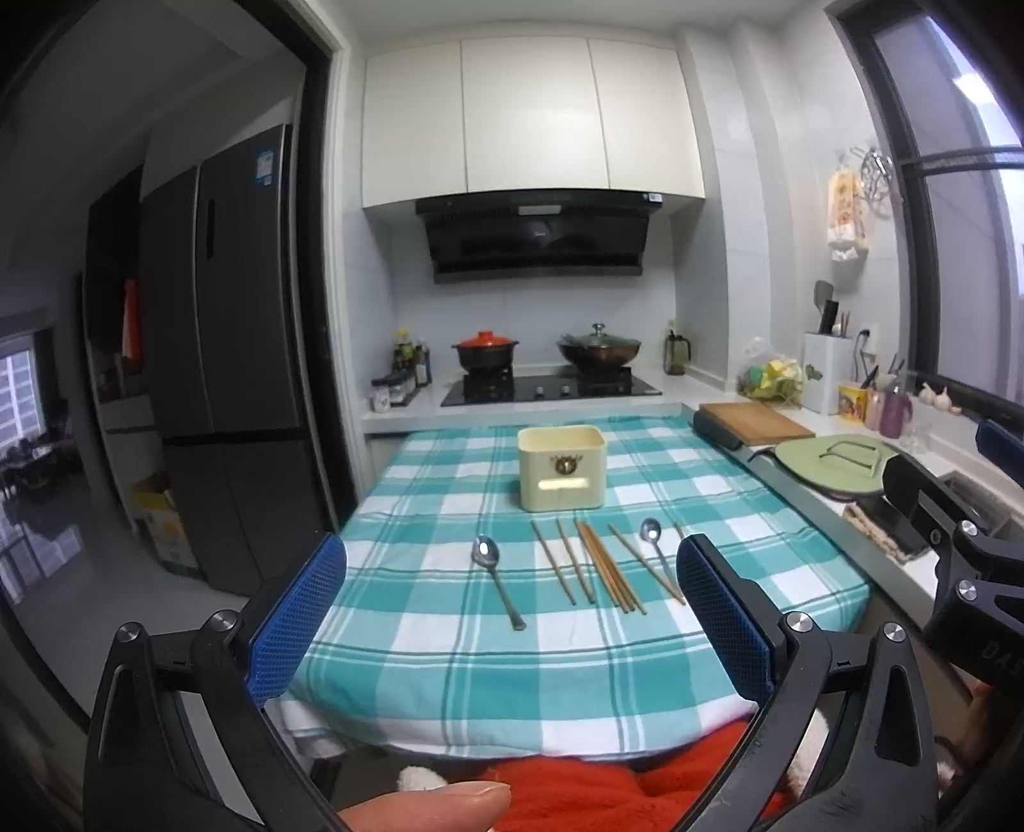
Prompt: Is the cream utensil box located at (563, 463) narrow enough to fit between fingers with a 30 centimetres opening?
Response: yes

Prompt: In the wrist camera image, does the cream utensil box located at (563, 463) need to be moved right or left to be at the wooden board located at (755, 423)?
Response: right

